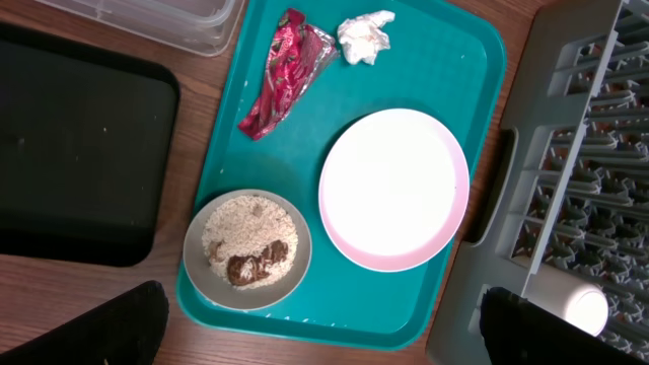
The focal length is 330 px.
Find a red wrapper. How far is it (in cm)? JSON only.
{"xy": [302, 52], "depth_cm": 32.9}
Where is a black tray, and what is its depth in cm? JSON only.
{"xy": [88, 97], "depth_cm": 30.5}
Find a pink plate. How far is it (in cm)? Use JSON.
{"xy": [392, 198], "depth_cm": 39.0}
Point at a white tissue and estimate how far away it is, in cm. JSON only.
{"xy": [363, 40], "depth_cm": 33.8}
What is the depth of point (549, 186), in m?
0.35
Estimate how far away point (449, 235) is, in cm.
40.1
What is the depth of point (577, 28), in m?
0.35
